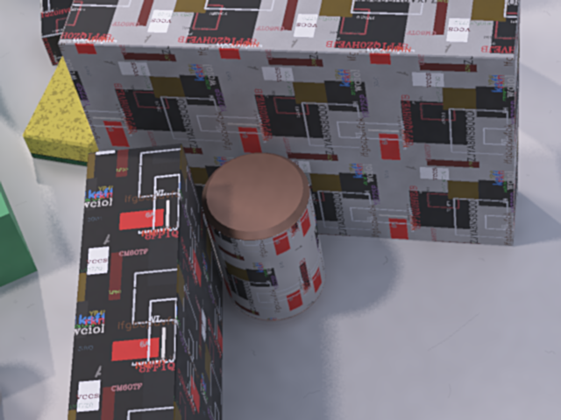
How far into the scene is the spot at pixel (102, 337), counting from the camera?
31 inches
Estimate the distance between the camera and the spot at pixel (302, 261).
37 inches
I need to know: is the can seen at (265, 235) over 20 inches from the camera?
yes
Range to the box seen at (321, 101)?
35 inches
